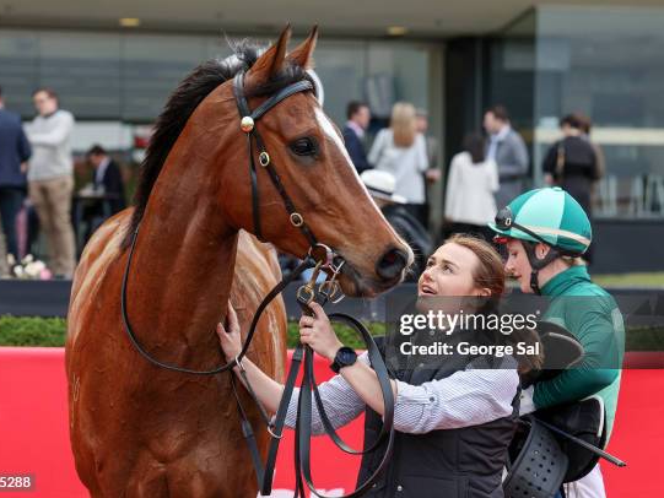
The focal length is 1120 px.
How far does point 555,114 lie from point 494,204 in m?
3.09

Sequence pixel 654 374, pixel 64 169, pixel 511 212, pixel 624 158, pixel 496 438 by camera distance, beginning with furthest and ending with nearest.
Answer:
pixel 624 158 > pixel 64 169 > pixel 654 374 > pixel 511 212 > pixel 496 438

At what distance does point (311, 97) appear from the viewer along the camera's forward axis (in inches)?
120

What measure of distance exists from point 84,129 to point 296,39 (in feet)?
10.4

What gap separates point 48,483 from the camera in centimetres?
497

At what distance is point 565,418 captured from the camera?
3.28 meters

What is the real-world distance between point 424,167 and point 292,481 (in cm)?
719

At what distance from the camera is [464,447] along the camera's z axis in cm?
284

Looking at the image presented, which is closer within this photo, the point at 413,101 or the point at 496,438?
the point at 496,438

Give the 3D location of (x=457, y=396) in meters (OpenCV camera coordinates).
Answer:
(0.32, 0.37, 2.82)

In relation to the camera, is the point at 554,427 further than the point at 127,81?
No

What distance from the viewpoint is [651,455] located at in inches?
189

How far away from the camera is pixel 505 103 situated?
1564 centimetres

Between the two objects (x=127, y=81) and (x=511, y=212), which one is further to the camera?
(x=127, y=81)

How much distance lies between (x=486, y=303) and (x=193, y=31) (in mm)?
13168

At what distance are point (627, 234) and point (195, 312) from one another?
12.3 m

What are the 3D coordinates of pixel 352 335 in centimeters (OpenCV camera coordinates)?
(13, 54, 700)

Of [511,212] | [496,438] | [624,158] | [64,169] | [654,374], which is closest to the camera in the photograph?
[496,438]

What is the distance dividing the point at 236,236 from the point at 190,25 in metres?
12.4

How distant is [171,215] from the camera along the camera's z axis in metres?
3.18

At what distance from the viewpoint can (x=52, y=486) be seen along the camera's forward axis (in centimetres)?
497

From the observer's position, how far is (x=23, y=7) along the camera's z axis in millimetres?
14093

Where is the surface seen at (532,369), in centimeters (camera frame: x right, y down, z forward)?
(56, 34, 315)
